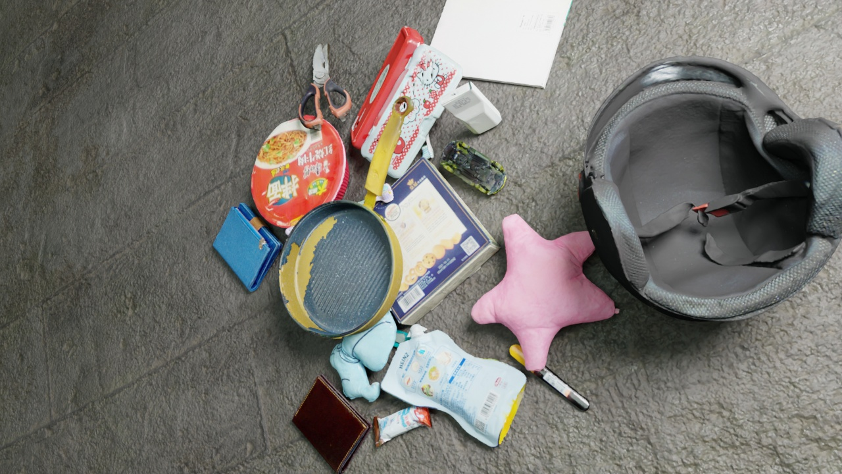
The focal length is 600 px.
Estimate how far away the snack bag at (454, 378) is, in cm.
82.8
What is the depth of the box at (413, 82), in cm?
92.7
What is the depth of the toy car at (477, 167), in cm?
88.6
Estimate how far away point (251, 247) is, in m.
1.05
